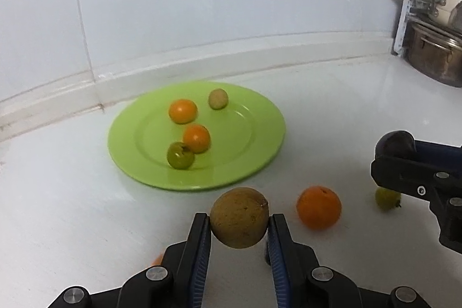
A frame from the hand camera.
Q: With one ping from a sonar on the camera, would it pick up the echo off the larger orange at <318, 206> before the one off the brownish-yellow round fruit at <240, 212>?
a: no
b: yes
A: a
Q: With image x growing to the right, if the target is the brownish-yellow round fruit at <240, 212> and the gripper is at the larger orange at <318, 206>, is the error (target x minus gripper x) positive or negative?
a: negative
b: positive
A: a
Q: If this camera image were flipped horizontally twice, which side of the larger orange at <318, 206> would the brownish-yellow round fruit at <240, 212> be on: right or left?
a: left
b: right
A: a
